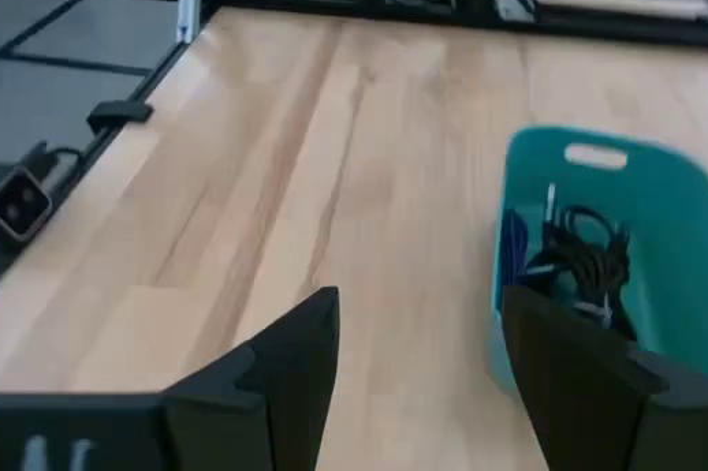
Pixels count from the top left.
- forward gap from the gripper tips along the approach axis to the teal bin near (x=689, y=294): 0.171 m
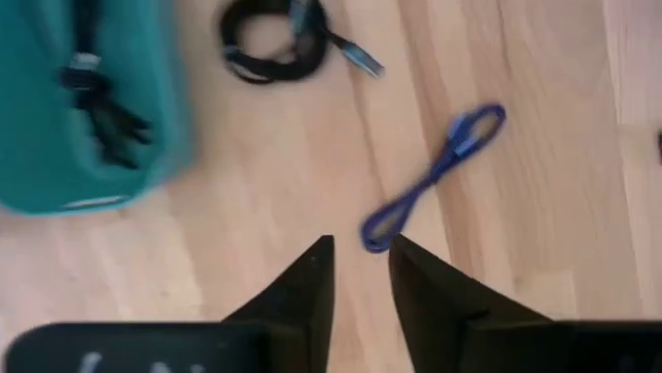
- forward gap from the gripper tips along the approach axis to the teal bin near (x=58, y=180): 0.169 m
